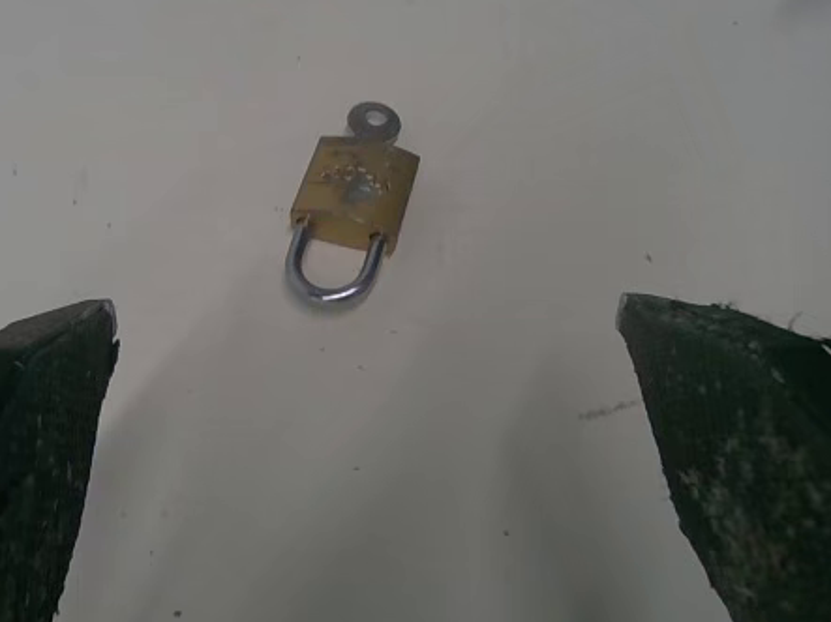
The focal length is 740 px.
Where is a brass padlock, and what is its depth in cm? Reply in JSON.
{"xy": [351, 203], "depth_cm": 15.3}
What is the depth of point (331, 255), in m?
0.156
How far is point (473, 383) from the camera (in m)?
0.135
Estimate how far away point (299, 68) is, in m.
0.183
